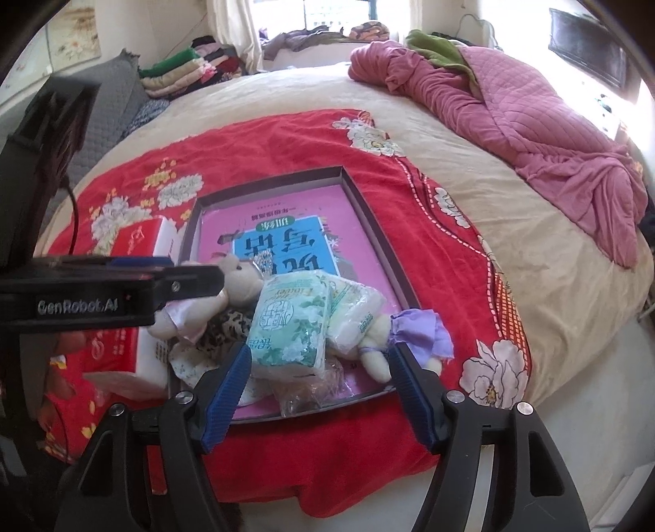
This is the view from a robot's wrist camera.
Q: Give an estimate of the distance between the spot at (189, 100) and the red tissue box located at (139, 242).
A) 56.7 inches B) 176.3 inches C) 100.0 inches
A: A)
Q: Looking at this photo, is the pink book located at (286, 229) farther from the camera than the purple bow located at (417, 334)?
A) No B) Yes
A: B)
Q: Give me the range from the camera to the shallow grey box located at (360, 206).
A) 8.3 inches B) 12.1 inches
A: B)
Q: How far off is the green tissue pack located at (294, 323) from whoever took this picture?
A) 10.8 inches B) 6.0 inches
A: B)
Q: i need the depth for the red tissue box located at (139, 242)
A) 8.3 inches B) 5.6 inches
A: A)
